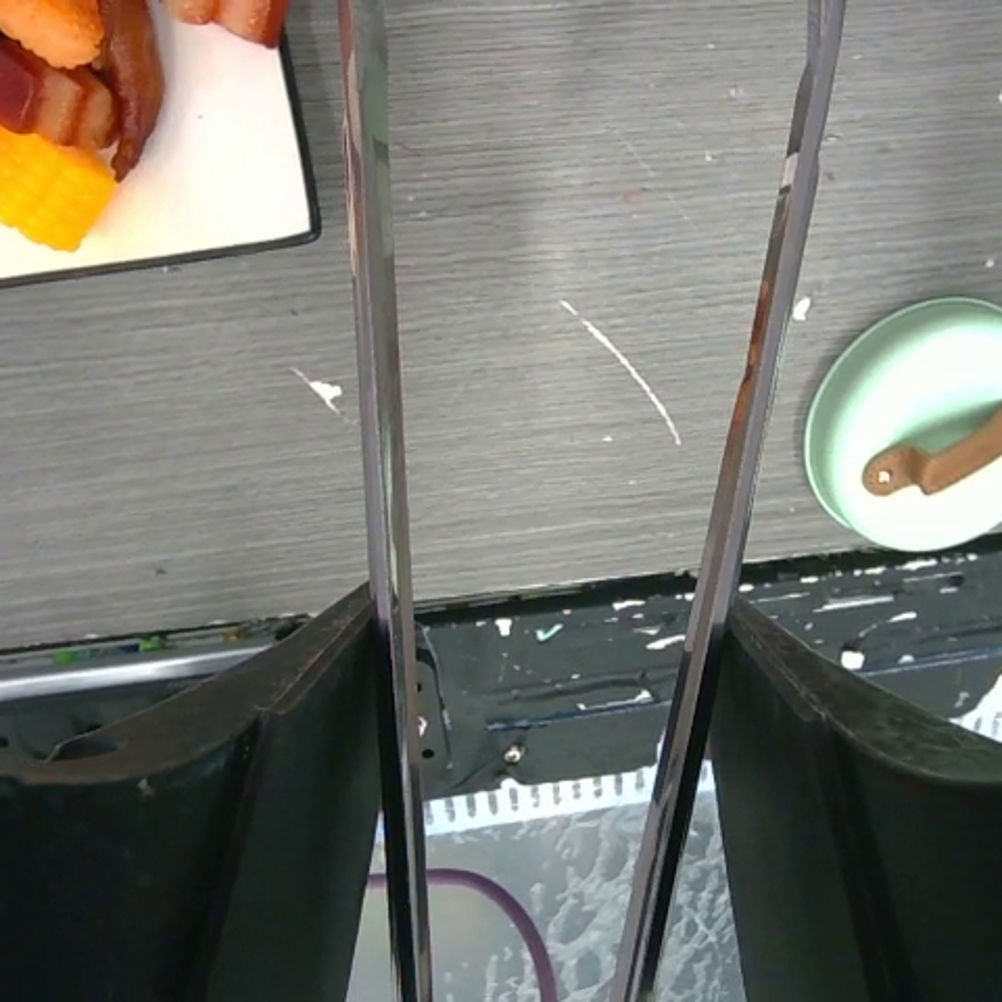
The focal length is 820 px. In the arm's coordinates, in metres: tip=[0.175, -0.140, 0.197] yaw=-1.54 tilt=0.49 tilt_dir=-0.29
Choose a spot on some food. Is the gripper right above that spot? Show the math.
Food: pixel (28, 178)
Where the gripper would land: (473, 355)
Offset right in the picture ≈ -0.128 m
Offset up in the picture ≈ 0.066 m
Picture right, in the arm's axes = (cos(yaw), sin(yaw)) = (cos(-1.54), sin(-1.54)) = (0.031, -1.000)
Picture up, in the arm's axes = (-sin(yaw), cos(yaw)) = (1.000, 0.031)
Move = offset right * picture right + offset up * picture up = -0.128 * (0.031, -1.000) + 0.066 * (1.000, 0.031) = (0.062, 0.130) m
New position = tip + move = (0.175, -0.140) + (0.062, 0.130) = (0.237, -0.010) m
Distance to move = sqrt(0.062^2 + 0.130^2) = 0.144 m
Lined up (within 0.02 m)? 0.144 >= 0.02, so no
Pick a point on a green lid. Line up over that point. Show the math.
Green lid: pixel (936, 424)
Where the gripper would land: (473, 355)
Offset right in the picture ≈ 0.183 m
Offset up in the picture ≈ -0.027 m
Picture right, in the arm's axes = (cos(yaw), sin(yaw)) = (cos(-1.54), sin(-1.54)) = (0.031, -1.000)
Picture up, in the arm's axes = (-sin(yaw), cos(yaw)) = (1.000, 0.031)
Move = offset right * picture right + offset up * picture up = 0.183 * (0.031, -1.000) + (-0.027) * (1.000, 0.031) = (-0.021, -0.184) m
New position = tip + move = (0.175, -0.140) + (-0.021, -0.184) = (0.154, -0.324) m
Distance to move = sqrt((-0.021)^2 + (-0.184)^2) = 0.185 m
Already lined up (within 0.02 m)? 0.185 >= 0.02, so no
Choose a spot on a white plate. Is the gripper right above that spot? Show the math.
White plate: pixel (205, 178)
Where the gripper would land: (473, 355)
Offset right in the picture ≈ -0.085 m
Offset up in the picture ≈ 0.065 m
Picture right, in the arm's axes = (cos(yaw), sin(yaw)) = (cos(-1.54), sin(-1.54)) = (0.031, -1.000)
Picture up, in the arm's axes = (-sin(yaw), cos(yaw)) = (1.000, 0.031)
Move = offset right * picture right + offset up * picture up = -0.085 * (0.031, -1.000) + 0.065 * (1.000, 0.031) = (0.062, 0.087) m
New position = tip + move = (0.175, -0.140) + (0.062, 0.087) = (0.237, -0.053) m
Distance to move = sqrt(0.062^2 + 0.087^2) = 0.107 m
Lined up (within 0.02 m)? 0.107 >= 0.02, so no
